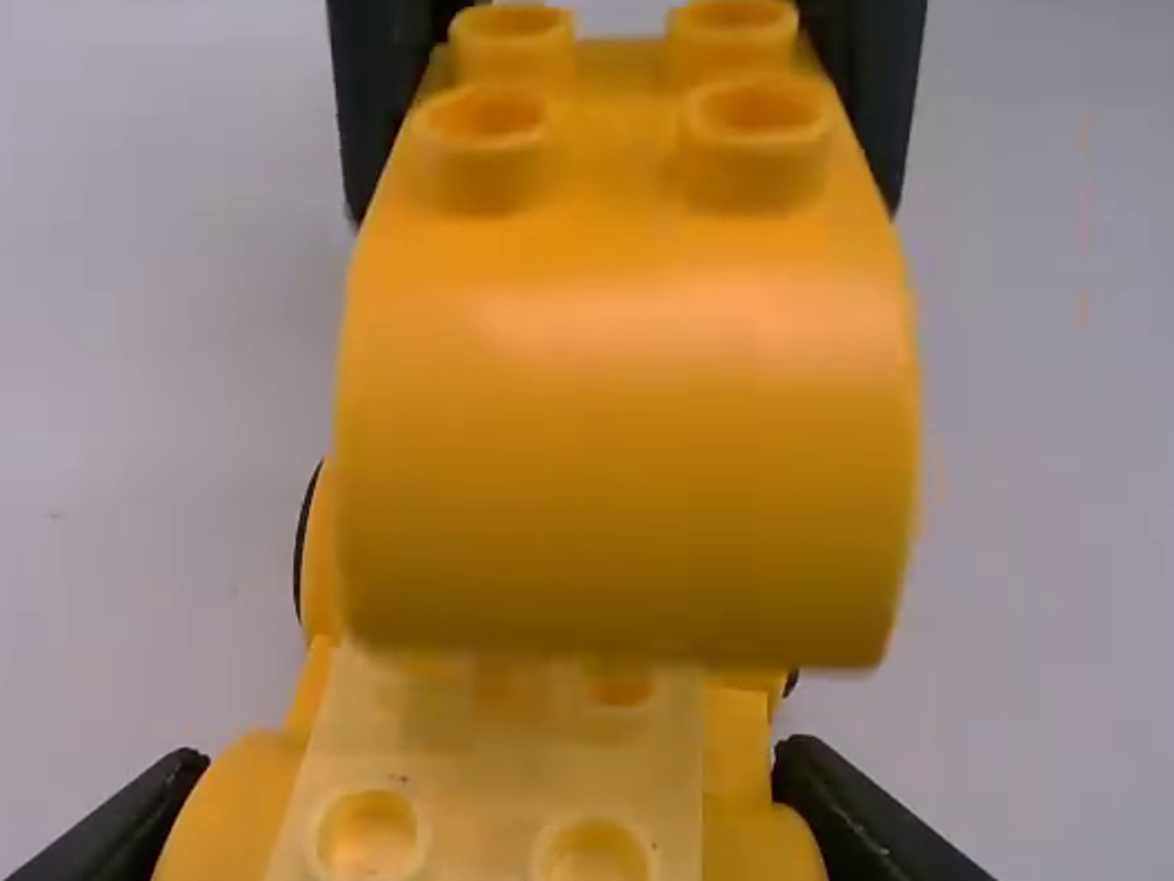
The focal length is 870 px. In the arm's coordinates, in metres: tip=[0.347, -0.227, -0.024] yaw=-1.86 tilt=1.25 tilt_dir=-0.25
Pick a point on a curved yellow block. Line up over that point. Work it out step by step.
Curved yellow block: pixel (630, 448)
Spot straight below the gripper: (497, 792)
Offset right in the picture ≈ 0.013 m
Offset up in the picture ≈ -0.005 m (measured parallel to the ground, though from here the point appears above the landing spot)
Picture right, in the arm's axes = (cos(yaw), sin(yaw)) = (cos(-1.86), sin(-1.86)) = (-0.285, -0.958)
Picture up, in the arm's axes = (-sin(yaw), cos(yaw)) = (0.958, -0.285)
Move = offset right * picture right + offset up * picture up = 0.013 * (-0.285, -0.958) + (-0.005) * (0.958, -0.285) = (-0.008, -0.011) m
Goal = tip + move = (0.347, -0.227) + (-0.008, -0.011) = (0.339, -0.238) m
Distance to move = sqrt((-0.008)^2 + (-0.011)^2) = 0.014 m
Already lined up (within 0.02 m)? 0.014 < 0.02, so yes
